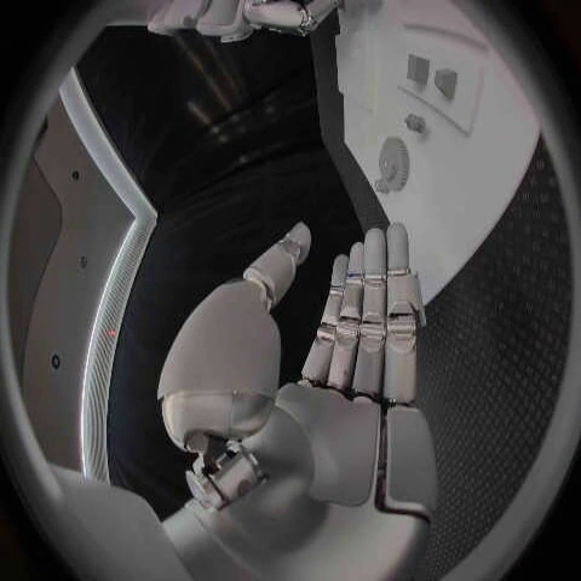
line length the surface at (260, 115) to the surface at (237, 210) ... 62 cm
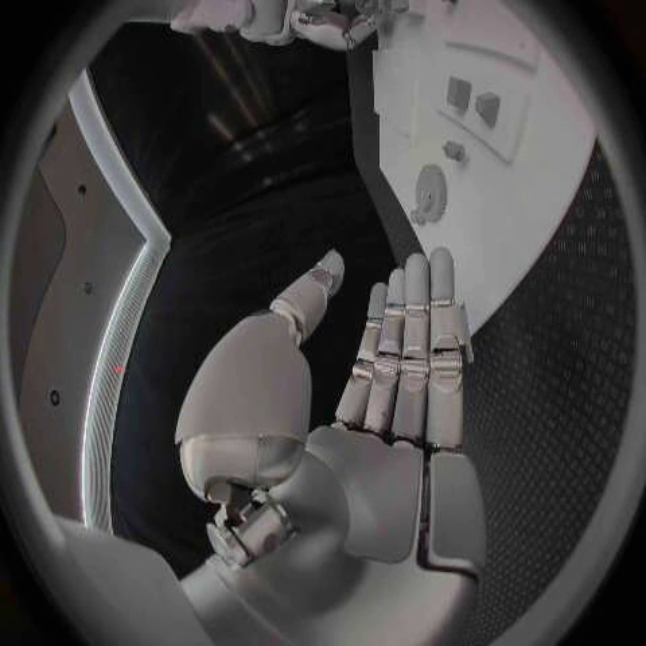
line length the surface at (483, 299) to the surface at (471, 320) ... 3 cm
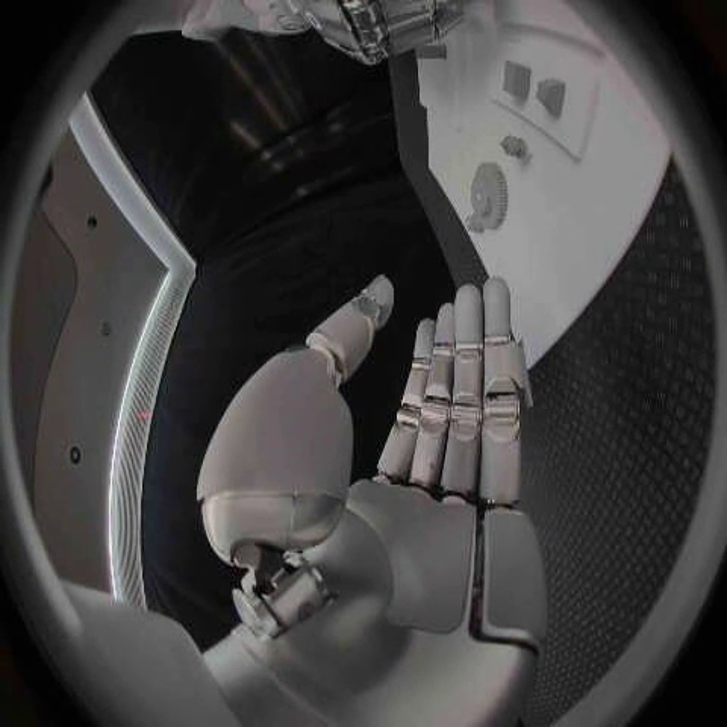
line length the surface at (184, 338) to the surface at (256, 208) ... 87 cm
